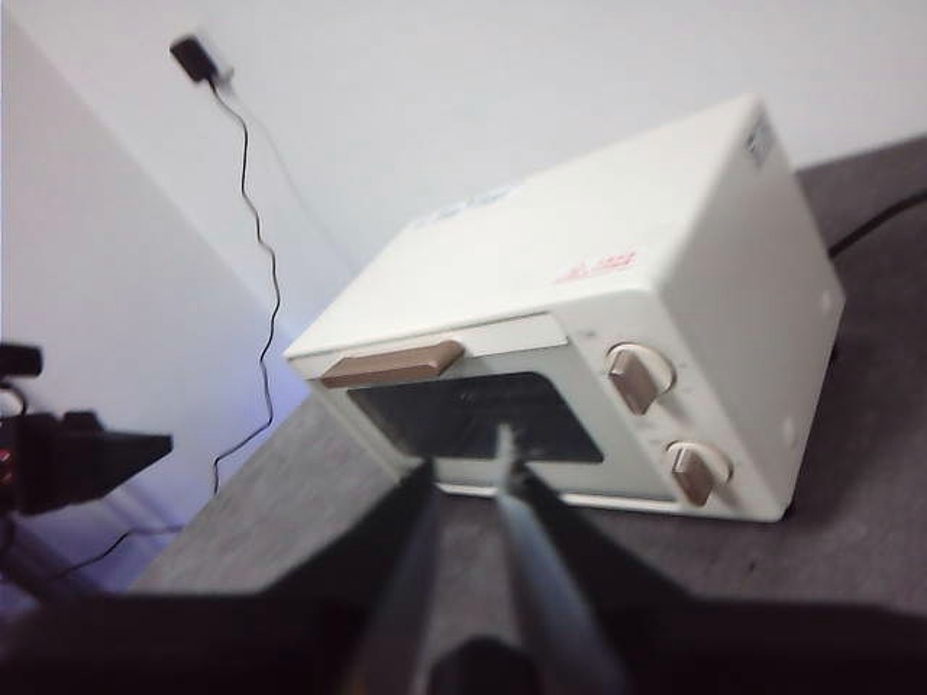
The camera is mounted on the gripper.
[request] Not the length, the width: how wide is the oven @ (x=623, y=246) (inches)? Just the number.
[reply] 10.3
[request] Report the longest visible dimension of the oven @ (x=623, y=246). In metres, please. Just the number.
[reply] 0.396
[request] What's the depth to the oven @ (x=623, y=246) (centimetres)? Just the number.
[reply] 34.1
